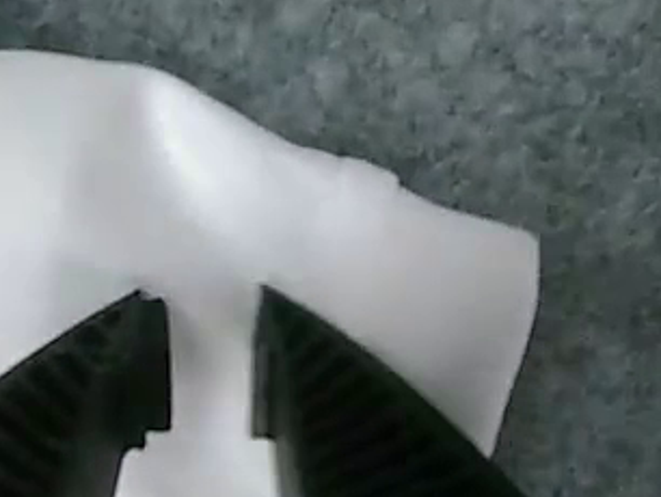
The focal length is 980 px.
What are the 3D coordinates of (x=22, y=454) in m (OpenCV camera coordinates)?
(-0.031, 0.021, 0.098)

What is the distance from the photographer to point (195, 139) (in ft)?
0.391

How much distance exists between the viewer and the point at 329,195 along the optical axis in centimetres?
12.5

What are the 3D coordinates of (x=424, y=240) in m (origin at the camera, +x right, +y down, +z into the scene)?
(0.012, -0.001, 0.129)

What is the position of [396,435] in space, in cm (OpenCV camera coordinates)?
(0.7, 1.9, 10.5)

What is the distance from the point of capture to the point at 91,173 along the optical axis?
12.0 centimetres

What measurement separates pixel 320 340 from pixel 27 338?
4.0 cm

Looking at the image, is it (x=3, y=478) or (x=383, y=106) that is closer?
(x=3, y=478)

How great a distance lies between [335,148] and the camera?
0.405 feet

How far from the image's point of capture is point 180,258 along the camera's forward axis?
4.92 inches

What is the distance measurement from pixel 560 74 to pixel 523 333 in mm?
34

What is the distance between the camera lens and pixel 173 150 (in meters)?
0.119

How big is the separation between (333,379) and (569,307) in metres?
0.040

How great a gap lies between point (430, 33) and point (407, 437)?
47mm

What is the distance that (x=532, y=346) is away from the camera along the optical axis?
0.139 meters

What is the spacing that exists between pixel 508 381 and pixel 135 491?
0.177ft

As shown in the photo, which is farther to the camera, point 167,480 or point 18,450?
point 167,480

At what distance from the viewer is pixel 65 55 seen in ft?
0.377

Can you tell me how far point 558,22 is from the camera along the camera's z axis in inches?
4.68

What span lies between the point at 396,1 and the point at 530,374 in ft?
0.185
